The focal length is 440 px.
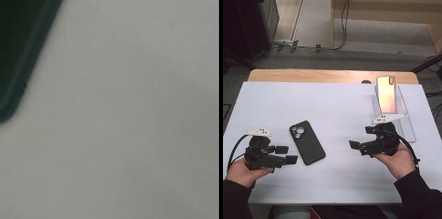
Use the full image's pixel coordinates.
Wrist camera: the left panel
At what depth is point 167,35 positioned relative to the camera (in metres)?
0.234

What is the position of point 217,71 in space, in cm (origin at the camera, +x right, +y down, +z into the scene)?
(5.4, -1.9, 21.8)

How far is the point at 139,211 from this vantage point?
19.5cm

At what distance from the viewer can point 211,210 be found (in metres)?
0.189

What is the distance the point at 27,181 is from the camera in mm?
213

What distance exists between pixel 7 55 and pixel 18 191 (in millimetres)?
76

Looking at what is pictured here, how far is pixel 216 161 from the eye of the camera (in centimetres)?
19.8

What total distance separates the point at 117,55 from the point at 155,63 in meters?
0.022

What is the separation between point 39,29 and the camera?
244mm

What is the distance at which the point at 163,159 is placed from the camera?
203 millimetres

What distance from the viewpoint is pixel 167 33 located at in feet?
0.771

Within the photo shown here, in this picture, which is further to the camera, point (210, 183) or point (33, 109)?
point (33, 109)

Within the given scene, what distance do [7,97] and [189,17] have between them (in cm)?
10.7

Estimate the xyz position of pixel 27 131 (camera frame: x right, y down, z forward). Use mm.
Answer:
(-43, 11, 226)

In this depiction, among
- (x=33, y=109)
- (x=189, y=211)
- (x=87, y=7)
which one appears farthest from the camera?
(x=87, y=7)

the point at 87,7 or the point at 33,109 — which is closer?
the point at 33,109

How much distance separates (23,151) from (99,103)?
0.150ft

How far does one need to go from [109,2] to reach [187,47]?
0.056 metres

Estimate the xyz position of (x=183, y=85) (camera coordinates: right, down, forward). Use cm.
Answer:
(3.7, -1.2, 21.8)

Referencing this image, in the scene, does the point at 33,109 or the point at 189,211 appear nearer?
the point at 189,211

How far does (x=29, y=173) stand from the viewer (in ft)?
0.706

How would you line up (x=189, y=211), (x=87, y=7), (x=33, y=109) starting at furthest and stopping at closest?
(x=87, y=7), (x=33, y=109), (x=189, y=211)
